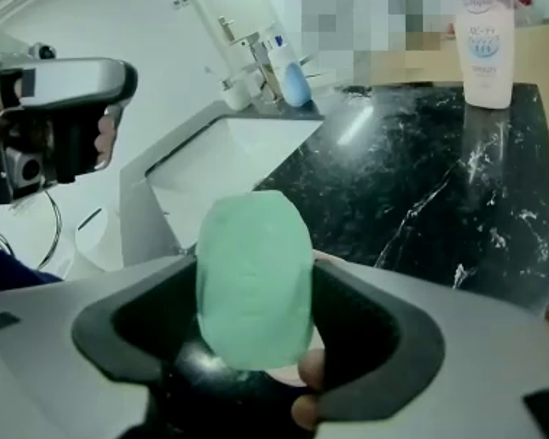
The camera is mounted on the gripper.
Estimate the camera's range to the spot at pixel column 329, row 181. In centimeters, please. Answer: I'd estimate 23.2 centimeters.
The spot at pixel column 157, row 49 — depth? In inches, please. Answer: Estimated at 61.5 inches.
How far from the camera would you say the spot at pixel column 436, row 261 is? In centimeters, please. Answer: Roughly 13.8 centimeters from the viewpoint.
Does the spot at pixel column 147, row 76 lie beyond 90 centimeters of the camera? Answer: Yep
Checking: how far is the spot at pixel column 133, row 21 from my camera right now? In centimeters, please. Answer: The spot at pixel column 133, row 21 sits about 128.3 centimeters away.
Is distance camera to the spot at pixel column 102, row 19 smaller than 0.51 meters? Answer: Nope
